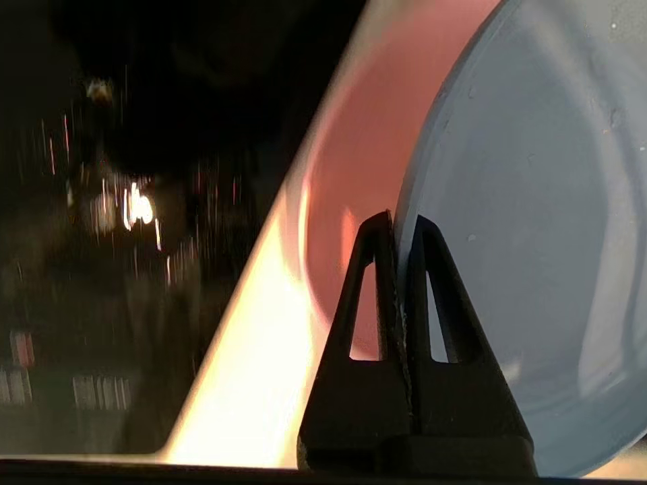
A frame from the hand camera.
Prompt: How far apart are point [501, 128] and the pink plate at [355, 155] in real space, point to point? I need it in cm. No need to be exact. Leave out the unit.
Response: 5

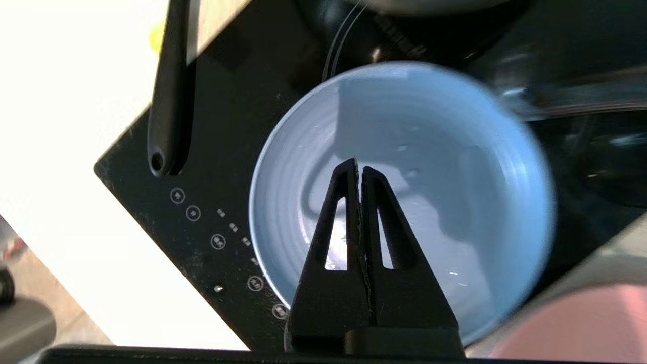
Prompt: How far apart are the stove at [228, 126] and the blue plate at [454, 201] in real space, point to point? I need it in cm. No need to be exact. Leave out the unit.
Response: 18

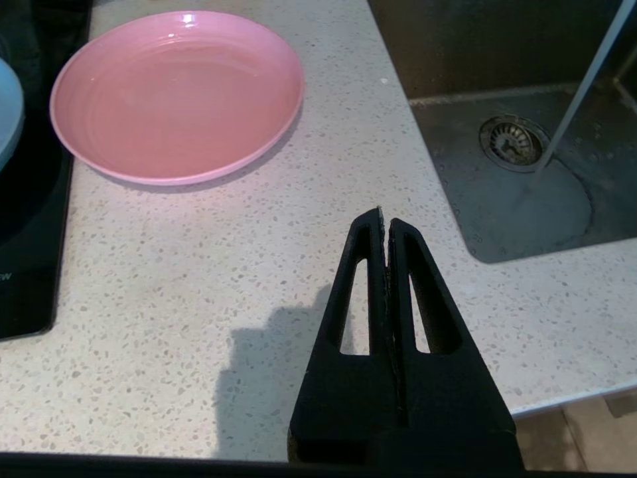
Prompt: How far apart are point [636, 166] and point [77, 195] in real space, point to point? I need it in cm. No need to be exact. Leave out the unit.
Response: 72

